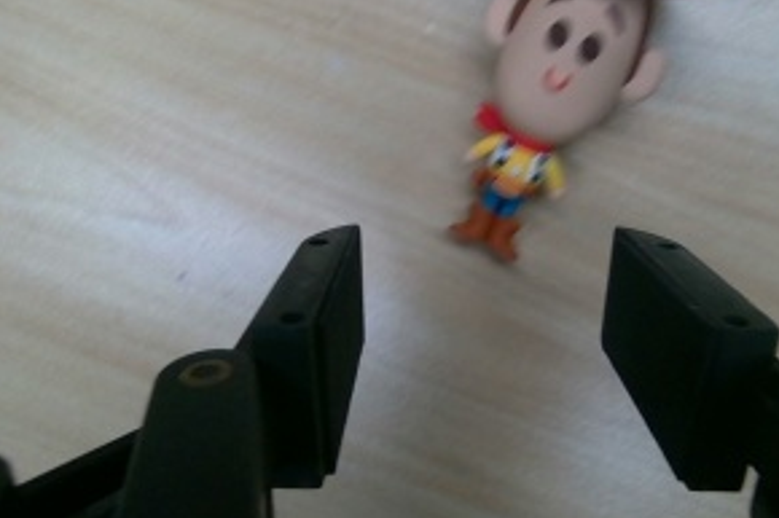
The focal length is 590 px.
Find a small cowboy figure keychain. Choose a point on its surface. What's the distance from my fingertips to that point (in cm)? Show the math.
Where the fingertips would meet: at (482, 296), depth: about 11.2 cm
Small cowboy figure keychain: at (570, 25), depth: about 10.4 cm
Ahead = object depth - fingertip depth = 10.4 - 11.2 = -0.8 cm
Right of the fingertips: about 1.5 cm
Down from the fingertips: about -4.9 cm
Distance = sqrt(ahead^2 + right^2 + down^2) = sqrt((-0.8)^2 + 1.5^2 + (-4.9)^2) = 5.2 cm
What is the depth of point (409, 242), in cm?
13.7
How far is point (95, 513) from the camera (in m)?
0.063
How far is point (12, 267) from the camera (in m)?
0.146
